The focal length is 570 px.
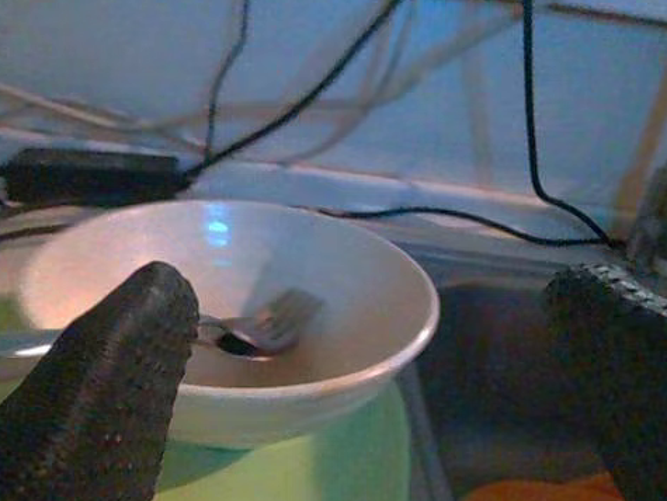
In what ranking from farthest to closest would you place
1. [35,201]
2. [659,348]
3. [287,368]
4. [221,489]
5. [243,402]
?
1. [35,201]
2. [287,368]
3. [221,489]
4. [243,402]
5. [659,348]

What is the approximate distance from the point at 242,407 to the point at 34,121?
1.345 feet

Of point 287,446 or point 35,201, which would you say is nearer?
point 287,446

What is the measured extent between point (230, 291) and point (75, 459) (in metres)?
0.224

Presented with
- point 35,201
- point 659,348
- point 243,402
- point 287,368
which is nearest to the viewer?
point 659,348

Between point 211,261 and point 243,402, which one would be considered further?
point 211,261

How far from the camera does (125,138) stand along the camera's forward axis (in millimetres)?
478

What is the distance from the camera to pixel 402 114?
47.6 cm

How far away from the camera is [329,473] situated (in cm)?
22.1

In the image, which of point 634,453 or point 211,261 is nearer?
point 634,453

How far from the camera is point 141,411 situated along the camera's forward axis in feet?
0.252

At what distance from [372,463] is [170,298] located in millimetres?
160

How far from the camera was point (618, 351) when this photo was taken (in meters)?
0.081

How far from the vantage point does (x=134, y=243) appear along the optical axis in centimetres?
26.6

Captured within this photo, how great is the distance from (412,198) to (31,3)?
0.345m

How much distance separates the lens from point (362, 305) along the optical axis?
26.4cm

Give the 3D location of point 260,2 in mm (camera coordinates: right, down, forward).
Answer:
(-56, -189, 430)

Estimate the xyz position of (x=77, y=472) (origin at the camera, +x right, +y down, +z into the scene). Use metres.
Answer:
(-0.028, 0.024, 0.061)

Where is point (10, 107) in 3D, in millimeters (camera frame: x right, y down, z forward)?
(-271, -120, 468)

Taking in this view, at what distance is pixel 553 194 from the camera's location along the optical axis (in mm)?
512

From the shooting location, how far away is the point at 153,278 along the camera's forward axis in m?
0.091

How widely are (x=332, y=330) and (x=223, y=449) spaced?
7.2 cm

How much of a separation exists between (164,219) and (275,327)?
7.7 cm
